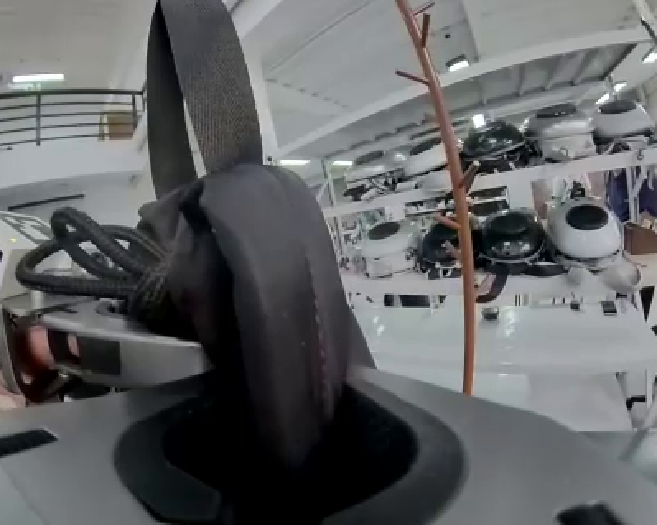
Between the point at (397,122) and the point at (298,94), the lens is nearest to the point at (397,122).
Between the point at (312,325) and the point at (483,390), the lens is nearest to the point at (312,325).
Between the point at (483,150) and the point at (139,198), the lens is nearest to the point at (483,150).
